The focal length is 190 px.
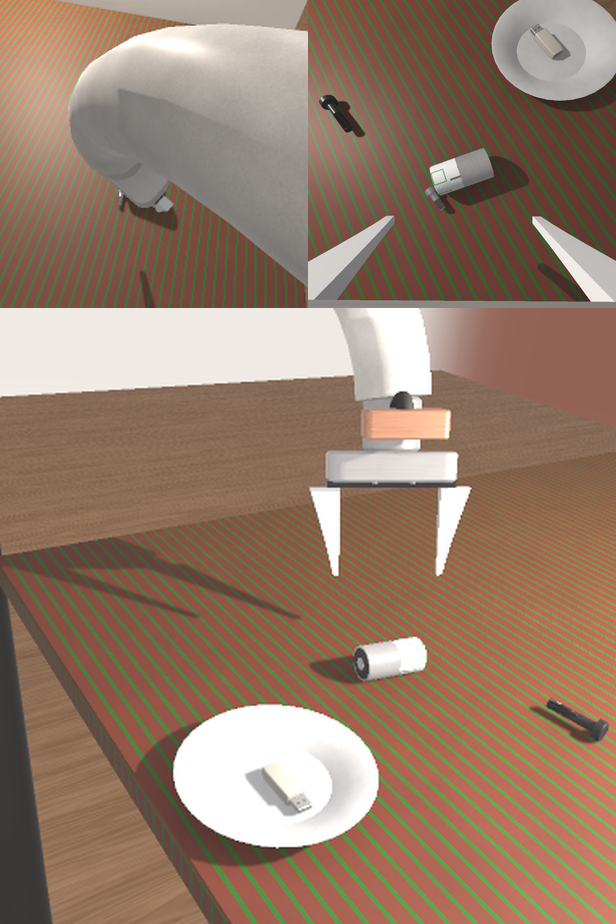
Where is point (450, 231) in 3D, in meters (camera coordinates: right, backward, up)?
(-0.012, -0.206, -0.085)

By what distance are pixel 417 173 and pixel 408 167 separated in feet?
0.04

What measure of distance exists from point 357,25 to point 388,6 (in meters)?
0.05

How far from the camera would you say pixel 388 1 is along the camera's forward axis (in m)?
0.28

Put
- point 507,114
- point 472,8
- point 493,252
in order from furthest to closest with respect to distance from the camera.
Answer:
point 472,8
point 507,114
point 493,252

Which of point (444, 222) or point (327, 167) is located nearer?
point (444, 222)

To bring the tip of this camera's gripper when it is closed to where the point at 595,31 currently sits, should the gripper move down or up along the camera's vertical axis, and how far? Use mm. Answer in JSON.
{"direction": "up", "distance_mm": 195}

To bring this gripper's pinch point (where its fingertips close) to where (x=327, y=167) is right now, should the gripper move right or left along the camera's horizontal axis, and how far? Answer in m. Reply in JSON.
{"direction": "left", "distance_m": 0.167}

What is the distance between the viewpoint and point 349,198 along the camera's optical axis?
0.727 ft

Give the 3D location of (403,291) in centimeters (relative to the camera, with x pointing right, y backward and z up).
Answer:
(-6.2, -19.7, -14.5)

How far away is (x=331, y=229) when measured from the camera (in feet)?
0.71

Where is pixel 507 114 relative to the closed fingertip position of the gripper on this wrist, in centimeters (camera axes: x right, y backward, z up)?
(5.5, -10.2, 9.3)

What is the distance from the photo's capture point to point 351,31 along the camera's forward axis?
0.890 ft

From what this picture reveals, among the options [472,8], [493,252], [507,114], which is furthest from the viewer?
[472,8]

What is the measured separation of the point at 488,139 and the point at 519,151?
0.130 feet

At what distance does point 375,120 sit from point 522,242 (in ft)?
0.74

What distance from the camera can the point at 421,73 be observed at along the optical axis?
249 millimetres

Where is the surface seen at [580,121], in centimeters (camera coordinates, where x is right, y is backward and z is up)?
(14.1, -22.1, 3.9)

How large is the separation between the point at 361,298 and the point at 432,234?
0.10 meters

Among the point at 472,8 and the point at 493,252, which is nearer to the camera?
the point at 493,252

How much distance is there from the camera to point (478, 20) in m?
0.26

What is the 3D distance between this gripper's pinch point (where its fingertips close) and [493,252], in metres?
0.10

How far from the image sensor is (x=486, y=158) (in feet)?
0.61

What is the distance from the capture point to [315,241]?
21.4 cm

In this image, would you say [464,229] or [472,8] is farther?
[472,8]

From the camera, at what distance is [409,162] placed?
0.739 feet

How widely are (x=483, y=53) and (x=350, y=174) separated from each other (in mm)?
229
